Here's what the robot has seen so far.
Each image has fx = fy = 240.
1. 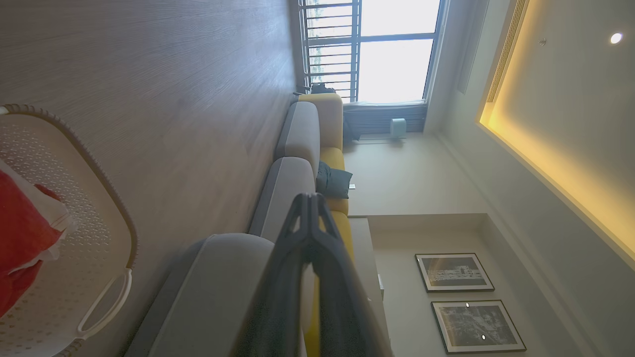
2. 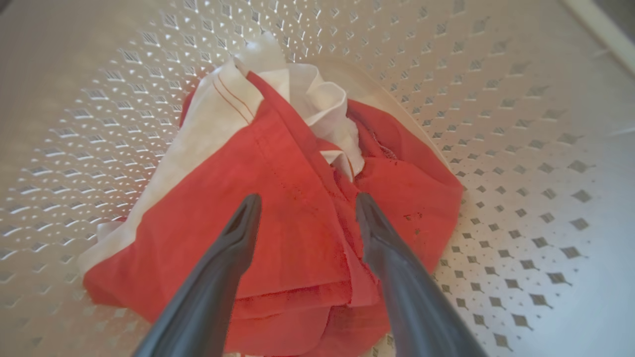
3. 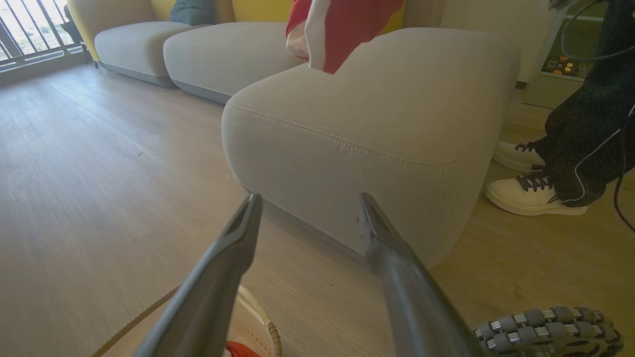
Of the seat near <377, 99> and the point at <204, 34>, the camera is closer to the seat near <377, 99>.
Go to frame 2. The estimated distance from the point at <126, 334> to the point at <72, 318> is 4cm.
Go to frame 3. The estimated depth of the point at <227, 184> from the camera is 84cm.
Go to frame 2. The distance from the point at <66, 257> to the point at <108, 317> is 6cm.
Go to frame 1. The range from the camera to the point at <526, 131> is 245cm.
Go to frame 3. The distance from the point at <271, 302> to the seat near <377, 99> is 48cm.
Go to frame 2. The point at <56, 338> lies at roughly 14cm from the camera.
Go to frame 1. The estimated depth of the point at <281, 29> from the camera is 243cm.
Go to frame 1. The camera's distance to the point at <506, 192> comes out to 251cm.
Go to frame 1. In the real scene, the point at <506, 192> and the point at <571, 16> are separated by 167cm, point to point.
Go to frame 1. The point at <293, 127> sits 218cm from the camera.
